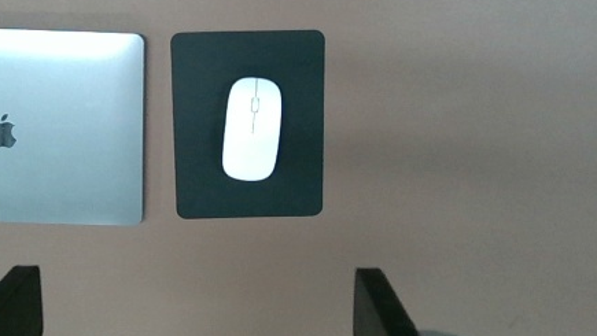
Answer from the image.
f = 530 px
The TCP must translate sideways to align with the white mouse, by 0.032 m right.
